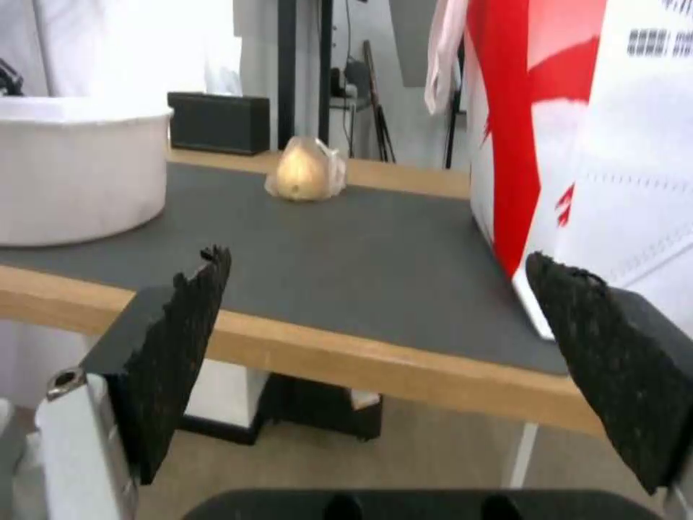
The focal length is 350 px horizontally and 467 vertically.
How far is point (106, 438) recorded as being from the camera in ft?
0.22

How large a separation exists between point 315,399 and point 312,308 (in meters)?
1.07

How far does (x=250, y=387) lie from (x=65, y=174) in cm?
93.4

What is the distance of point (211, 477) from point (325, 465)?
365 millimetres

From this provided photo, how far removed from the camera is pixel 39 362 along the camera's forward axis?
1201 mm

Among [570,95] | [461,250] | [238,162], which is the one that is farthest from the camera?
[238,162]

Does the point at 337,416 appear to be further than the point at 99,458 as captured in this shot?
Yes

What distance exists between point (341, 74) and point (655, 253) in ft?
6.86

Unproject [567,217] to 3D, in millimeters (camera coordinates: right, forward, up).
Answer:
(156, 249, 24)

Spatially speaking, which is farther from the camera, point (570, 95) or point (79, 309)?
point (79, 309)

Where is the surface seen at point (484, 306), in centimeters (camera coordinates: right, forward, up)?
(12.2, 31.8, -3.0)

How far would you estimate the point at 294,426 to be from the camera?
1.29 metres

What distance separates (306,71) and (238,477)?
1.13 m

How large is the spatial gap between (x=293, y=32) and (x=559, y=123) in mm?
878

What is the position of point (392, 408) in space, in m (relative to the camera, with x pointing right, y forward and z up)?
(0.174, 1.401, -0.434)

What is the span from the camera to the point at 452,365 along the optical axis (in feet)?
0.83

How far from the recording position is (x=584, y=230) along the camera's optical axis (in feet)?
0.81

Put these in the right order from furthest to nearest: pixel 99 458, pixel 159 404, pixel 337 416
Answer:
1. pixel 337 416
2. pixel 159 404
3. pixel 99 458

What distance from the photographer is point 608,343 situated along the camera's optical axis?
0.09 metres

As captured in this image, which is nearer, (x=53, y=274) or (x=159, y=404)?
(x=159, y=404)

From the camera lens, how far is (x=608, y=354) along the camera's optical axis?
8.8 cm

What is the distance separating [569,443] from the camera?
1294 mm

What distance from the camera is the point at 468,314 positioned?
309 mm
